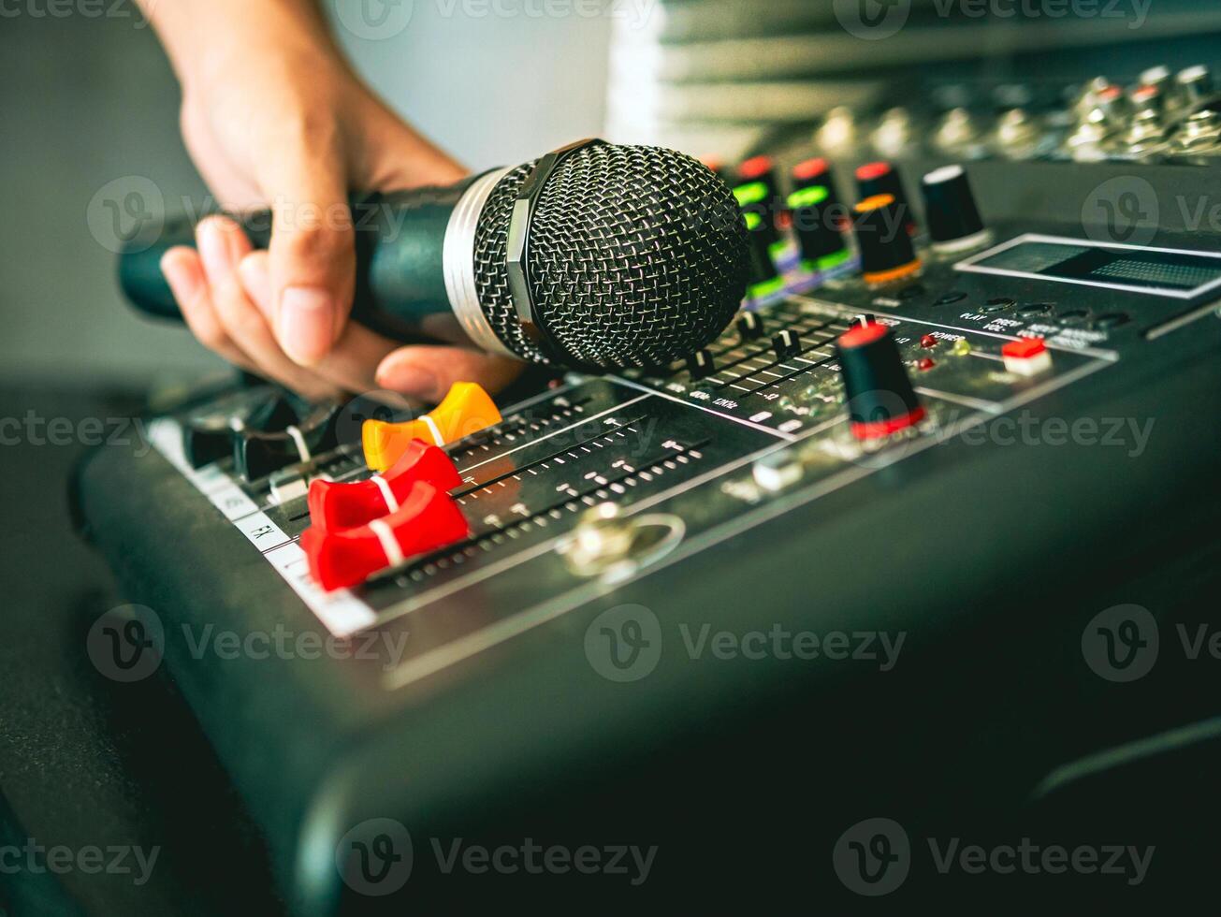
the silver band on microphone at 465,264 length estimate: 0.038 metres.
range the silver band on microphone at 465,264 to the microphone handle at 380,261: 0.046 metres.
width (the microphone at 533,256): 0.044 metres.
range to the mixing console at 636,458: 0.384 metres.
the microphone handle grasp width: 0.032 metres.
